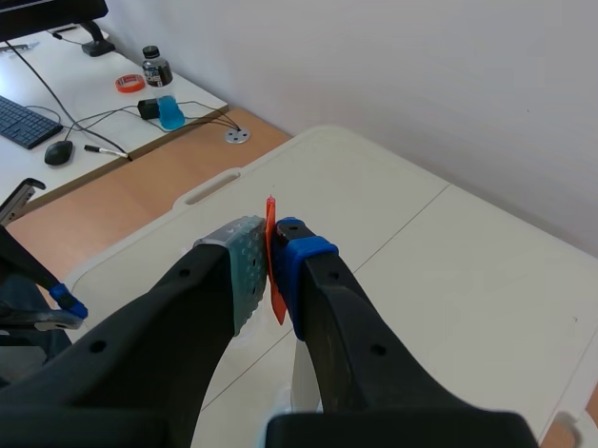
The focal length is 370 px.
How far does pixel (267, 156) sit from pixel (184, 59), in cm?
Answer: 79.2 centimetres
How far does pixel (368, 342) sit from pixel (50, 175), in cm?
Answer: 110.3 centimetres
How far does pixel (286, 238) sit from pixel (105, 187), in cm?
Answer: 95.2 centimetres
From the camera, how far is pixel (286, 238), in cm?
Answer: 11.0 centimetres
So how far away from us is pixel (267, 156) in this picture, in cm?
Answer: 64.6 centimetres
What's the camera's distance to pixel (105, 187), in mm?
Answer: 929 millimetres
